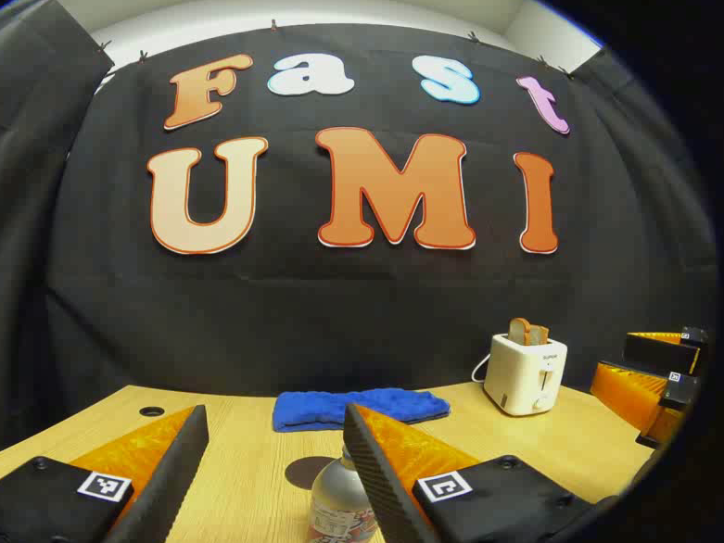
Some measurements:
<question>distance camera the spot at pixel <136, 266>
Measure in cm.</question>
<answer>49.4</answer>
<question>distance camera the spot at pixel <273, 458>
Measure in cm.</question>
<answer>32.6</answer>
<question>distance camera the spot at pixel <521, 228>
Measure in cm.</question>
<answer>66.7</answer>
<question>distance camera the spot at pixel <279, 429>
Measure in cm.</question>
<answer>41.3</answer>
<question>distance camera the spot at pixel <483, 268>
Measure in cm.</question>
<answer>65.2</answer>
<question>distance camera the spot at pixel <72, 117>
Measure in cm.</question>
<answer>45.4</answer>
